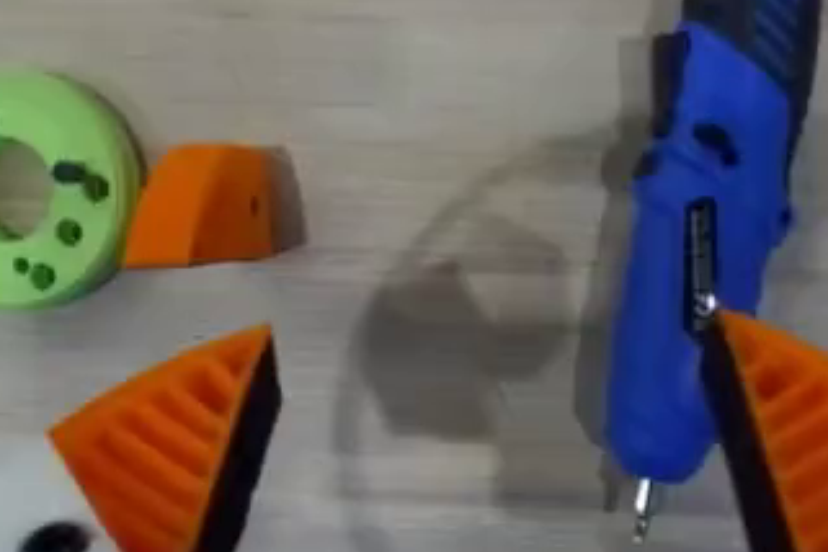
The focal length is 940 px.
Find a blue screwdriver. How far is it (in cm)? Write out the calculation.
Pixel: (733, 63)
Edges: (633, 197), (791, 220)
Apparent size = √((791 - 633)² + (220 - 197)²) = 160 px
Real size ≈ 5.3 cm
Depth = focal length · real size / apparent size = 940 · 5.3 / 160 = 31.1 cm
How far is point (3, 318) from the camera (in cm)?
36.6
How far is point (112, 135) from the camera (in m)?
0.343
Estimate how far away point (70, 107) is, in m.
0.340
